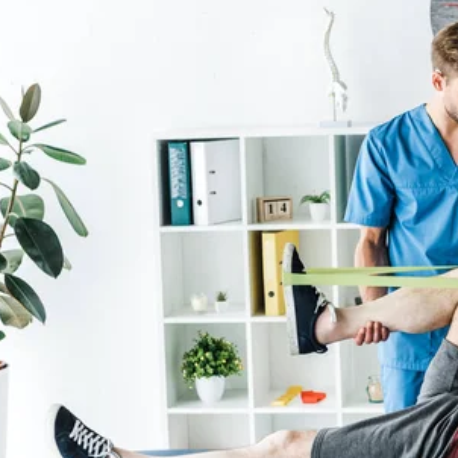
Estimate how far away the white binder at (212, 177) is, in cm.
359.8
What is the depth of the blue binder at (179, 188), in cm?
358.8
